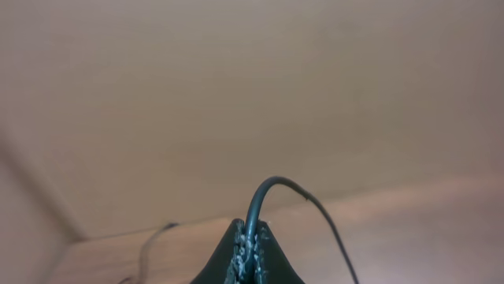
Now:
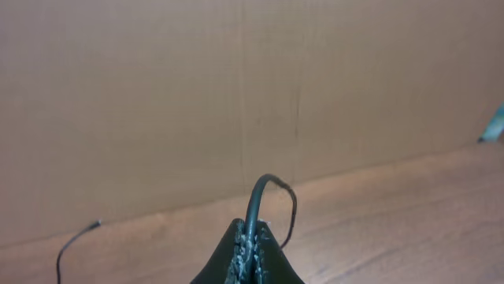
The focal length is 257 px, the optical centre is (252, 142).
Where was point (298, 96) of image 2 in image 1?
[360, 96]
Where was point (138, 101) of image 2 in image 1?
[201, 112]
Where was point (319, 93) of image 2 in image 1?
[385, 91]
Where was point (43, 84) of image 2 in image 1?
[127, 102]
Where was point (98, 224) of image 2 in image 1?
[173, 225]
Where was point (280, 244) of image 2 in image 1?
[345, 256]
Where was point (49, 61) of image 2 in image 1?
[131, 84]
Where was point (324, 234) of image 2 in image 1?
[397, 249]
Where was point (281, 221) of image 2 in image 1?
[347, 231]
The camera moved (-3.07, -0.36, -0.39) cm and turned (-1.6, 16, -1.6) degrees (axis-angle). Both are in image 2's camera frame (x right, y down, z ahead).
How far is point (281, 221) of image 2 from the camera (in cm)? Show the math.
In image 1: (347, 231)
Lens distortion: small
Corrected for the turn = (347, 231) rotated by (1.6, -16, 1.6) degrees = (269, 220)
Disparity in x = 269 − 281 = -12 px
Pixels from centre = 269 − 252 = 17 px
Depth = (focal length × move right − pixels from centre × move ahead) / disparity = (257 × (-3.07) − 17 × (-0.39)) / (-12) = (-788.99 − (-6.63)) / (-12) = -782.36 / (-12) = 65.2 cm
